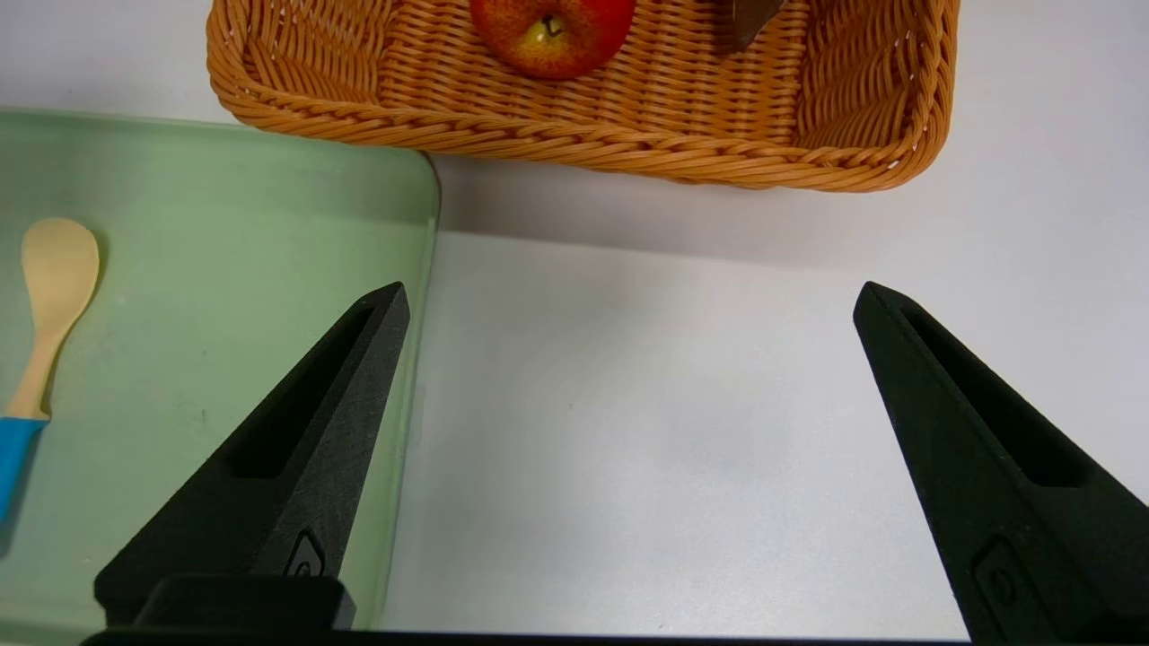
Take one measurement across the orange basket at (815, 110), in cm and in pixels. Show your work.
Actual size ≈ 28.8 cm
Edges: (218, 95), (951, 95)
Size in the image = 951 - 218 = 733 px
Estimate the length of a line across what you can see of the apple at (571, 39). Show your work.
Actual size ≈ 6.5 cm
Edges: (484, 39), (624, 39)
Size in the image = 624 - 484 = 140 px
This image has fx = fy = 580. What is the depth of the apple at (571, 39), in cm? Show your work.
Distance = focal length * actual size / size in the image = 580 * 6.5 / 140 = 26.9 cm
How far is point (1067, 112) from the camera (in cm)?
31.5
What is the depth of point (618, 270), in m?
0.305
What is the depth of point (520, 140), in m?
0.223
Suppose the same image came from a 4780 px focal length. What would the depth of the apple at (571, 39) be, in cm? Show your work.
Distance = focal length * actual size / size in the image = 4780 * 6.5 / 140 = 221.9 cm
